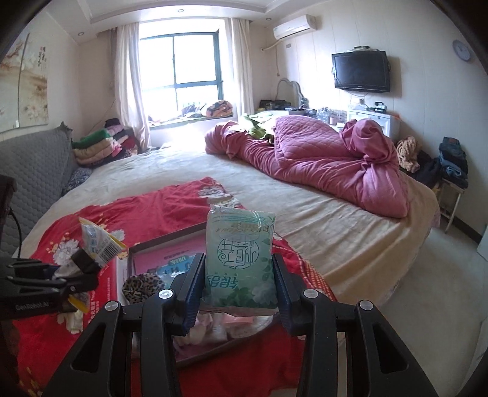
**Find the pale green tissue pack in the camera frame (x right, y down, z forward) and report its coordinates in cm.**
(0.0, 3.8, 9.7)

